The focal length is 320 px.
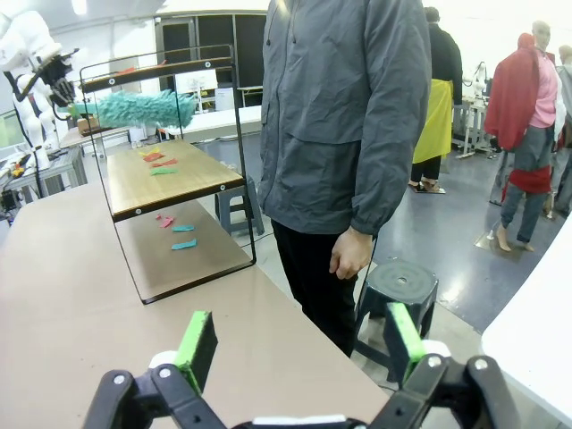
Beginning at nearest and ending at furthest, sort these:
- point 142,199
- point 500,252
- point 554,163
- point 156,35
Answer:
1. point 142,199
2. point 500,252
3. point 554,163
4. point 156,35

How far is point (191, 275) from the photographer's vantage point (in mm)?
545

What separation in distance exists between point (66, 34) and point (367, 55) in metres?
6.809

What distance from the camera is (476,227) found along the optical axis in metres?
2.322

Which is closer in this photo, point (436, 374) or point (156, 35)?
point (436, 374)

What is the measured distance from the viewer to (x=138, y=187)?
0.487 meters

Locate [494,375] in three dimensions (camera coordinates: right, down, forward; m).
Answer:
(0.065, 0.048, 0.078)

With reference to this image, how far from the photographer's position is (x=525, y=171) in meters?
1.737

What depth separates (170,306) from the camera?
474 mm

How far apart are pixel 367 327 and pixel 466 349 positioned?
0.526m

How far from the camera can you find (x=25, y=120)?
1.728 m

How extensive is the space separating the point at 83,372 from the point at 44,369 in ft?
0.246

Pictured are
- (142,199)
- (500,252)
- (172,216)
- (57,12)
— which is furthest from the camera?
(57,12)

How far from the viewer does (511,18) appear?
3.840 meters

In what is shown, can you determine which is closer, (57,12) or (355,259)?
(355,259)

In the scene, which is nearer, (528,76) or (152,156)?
(152,156)

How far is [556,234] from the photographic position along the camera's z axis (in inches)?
82.35

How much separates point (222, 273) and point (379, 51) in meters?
0.471

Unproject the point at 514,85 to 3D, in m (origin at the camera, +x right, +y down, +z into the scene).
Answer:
(1.425, -0.862, 1.519)

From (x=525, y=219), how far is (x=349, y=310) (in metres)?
1.850

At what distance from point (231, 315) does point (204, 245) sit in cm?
21.8

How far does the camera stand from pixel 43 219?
0.788 meters

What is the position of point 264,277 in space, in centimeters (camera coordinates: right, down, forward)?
(-3.6, 9.1, 53.4)
